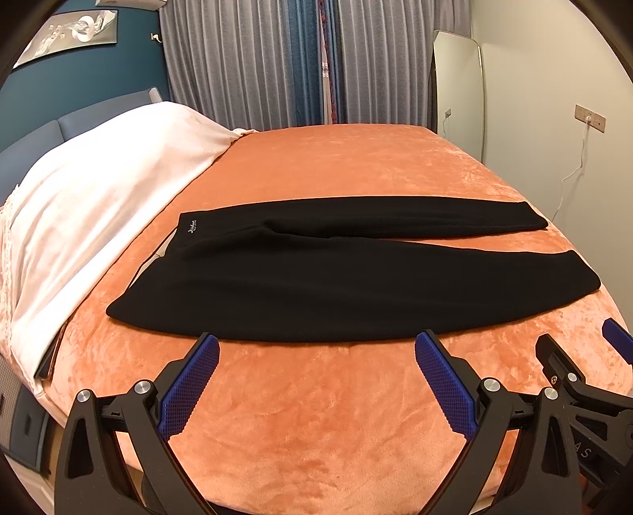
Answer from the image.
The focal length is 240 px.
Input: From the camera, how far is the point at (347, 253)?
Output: Depth: 0.338 meters.
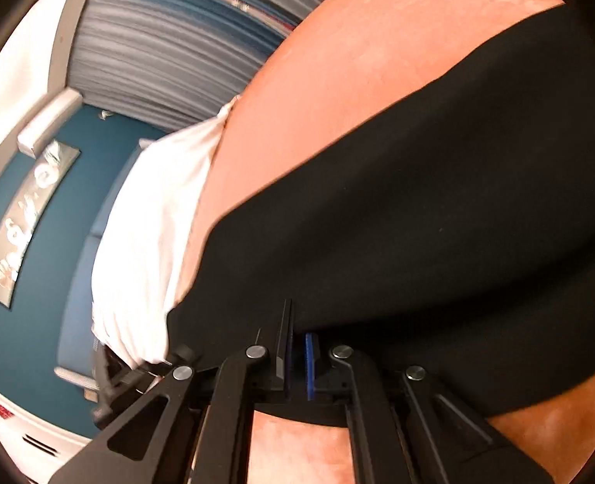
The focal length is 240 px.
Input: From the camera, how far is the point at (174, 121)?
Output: Depth: 1.910 meters.
